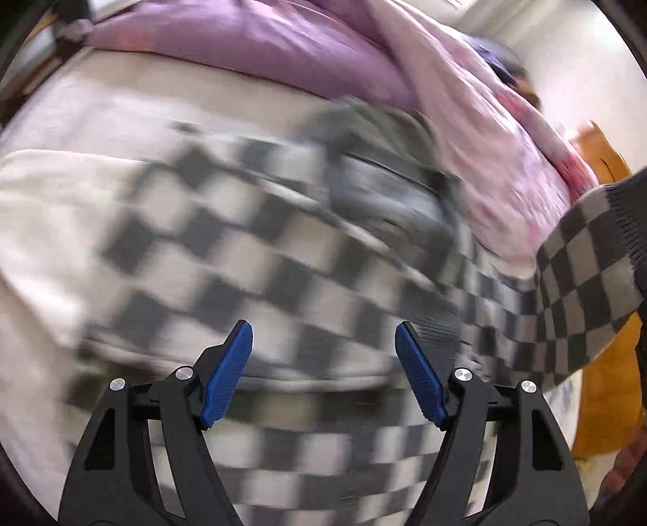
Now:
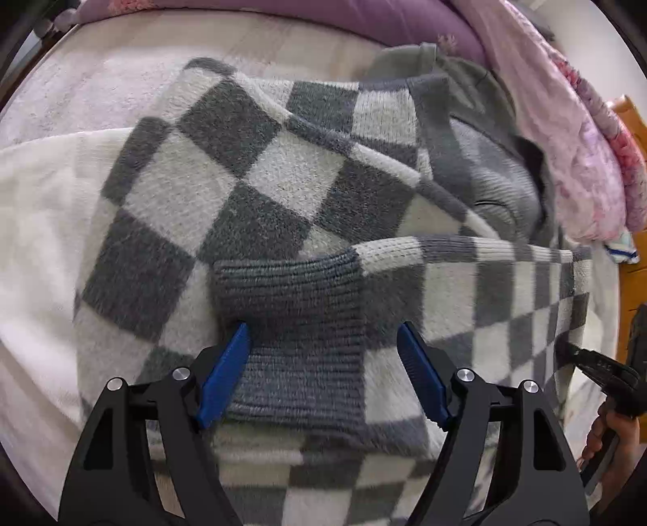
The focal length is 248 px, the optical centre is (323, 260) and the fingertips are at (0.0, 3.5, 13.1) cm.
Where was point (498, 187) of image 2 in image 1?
[391, 209]
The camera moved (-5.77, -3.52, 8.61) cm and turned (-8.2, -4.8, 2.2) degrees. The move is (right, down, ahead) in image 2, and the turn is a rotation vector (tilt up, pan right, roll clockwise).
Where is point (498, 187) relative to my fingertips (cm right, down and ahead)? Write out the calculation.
Match in image 1: (391, 209)
Lens distortion: too large to triangulate
Depth ≈ 17.4 cm
Right of the camera ≈ 15.7 cm
Down from the camera ≈ -6.5 cm
Offset = (right, down, depth) − fingertips = (15.7, -6.5, 17.4) − (0.0, 3.5, 13.1) = (15.7, -10.0, 4.3) cm
Between the fingers? no
